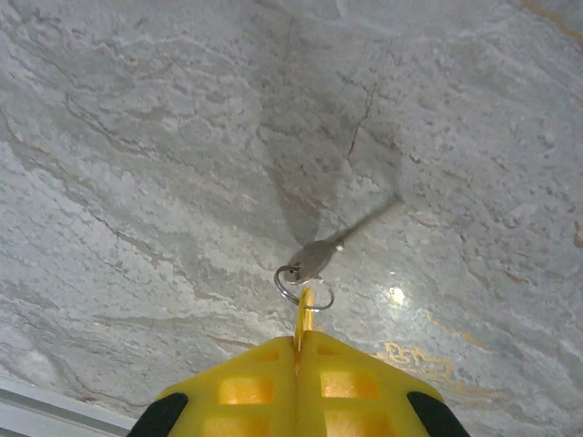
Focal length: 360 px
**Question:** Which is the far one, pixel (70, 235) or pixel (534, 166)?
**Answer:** pixel (70, 235)

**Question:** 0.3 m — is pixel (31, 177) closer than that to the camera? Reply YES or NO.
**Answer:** YES

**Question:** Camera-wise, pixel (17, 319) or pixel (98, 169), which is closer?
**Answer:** pixel (98, 169)

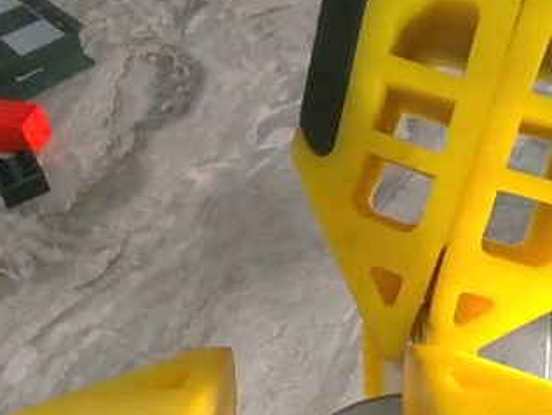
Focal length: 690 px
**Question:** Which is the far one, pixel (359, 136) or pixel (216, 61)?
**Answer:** pixel (216, 61)

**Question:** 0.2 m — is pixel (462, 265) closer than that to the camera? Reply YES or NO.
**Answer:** YES

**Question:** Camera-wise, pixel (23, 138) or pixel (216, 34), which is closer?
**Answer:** pixel (23, 138)

